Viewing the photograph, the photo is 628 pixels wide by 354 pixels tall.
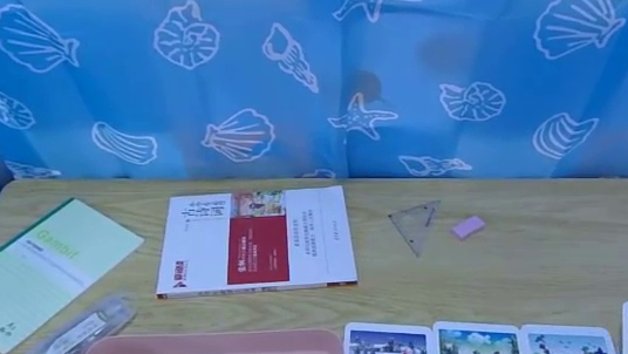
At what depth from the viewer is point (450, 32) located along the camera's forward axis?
0.649 metres

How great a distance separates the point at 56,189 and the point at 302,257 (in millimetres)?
387

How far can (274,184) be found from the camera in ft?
2.707

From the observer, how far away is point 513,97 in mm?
719

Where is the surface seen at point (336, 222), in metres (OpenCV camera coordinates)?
(0.030, 0.067, 0.768)

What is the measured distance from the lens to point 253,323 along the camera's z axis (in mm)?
670

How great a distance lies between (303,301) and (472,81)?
357mm

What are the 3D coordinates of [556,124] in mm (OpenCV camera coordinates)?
(319, -76, 759)

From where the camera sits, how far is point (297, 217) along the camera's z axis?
778 mm

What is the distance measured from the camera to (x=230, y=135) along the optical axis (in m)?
0.768

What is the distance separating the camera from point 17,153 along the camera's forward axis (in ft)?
2.734

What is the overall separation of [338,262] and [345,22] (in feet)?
1.046

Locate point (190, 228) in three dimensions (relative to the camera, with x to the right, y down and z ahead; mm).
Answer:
(-161, 74, 761)

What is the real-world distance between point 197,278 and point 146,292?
0.061m

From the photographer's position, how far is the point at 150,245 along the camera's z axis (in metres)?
0.751

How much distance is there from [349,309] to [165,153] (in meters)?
0.337

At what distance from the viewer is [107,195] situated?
0.827 m

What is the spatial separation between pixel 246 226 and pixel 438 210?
26.4cm
